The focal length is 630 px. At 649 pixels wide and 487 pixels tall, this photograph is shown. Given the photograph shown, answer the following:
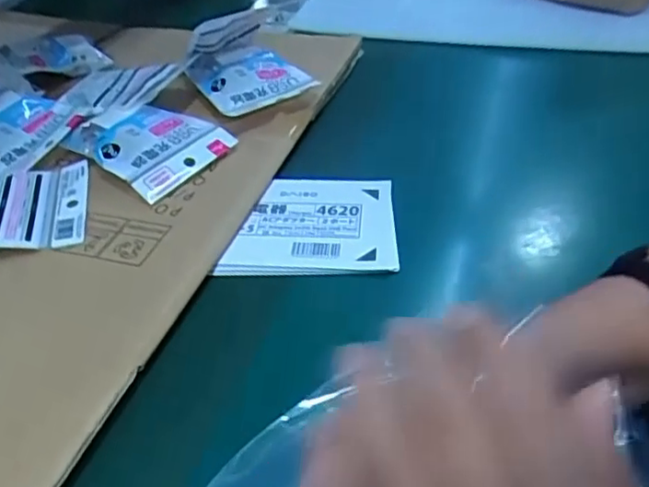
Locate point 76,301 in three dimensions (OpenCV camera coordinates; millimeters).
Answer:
(-215, 50, 540)

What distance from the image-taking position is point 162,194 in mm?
500

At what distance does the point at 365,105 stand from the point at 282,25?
0.560 feet

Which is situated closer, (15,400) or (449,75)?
(15,400)

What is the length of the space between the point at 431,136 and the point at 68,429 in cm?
56.8

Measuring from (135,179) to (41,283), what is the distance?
0.13m

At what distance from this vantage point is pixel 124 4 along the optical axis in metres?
1.25

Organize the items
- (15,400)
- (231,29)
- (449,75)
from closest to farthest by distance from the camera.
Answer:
(15,400)
(231,29)
(449,75)

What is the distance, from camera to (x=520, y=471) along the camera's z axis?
0.15 meters

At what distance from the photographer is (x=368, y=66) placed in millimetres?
679

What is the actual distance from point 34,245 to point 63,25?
473 mm

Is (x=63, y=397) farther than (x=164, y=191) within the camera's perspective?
Yes

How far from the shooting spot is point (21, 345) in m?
0.55

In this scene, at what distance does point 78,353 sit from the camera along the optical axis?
55.8cm

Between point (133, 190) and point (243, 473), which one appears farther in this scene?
point (133, 190)

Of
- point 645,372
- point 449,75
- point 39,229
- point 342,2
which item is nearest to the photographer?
point 645,372

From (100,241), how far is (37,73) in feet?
0.97

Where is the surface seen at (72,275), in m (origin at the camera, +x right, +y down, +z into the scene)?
(-0.215, 0.027, 0.530)

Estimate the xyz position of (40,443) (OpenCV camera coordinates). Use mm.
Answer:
(-262, 184, 570)

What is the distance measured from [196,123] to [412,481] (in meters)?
0.45

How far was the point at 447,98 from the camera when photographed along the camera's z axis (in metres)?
0.78

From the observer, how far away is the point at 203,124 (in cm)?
54.7

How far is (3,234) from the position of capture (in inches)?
17.90
